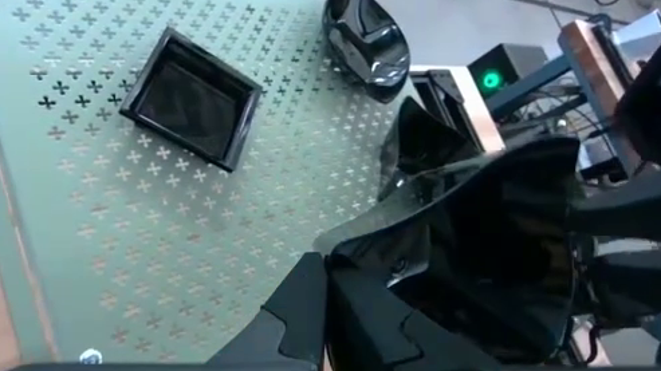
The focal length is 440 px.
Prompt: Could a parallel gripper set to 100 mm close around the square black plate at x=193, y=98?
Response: yep

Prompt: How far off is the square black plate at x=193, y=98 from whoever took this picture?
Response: 23.3 cm

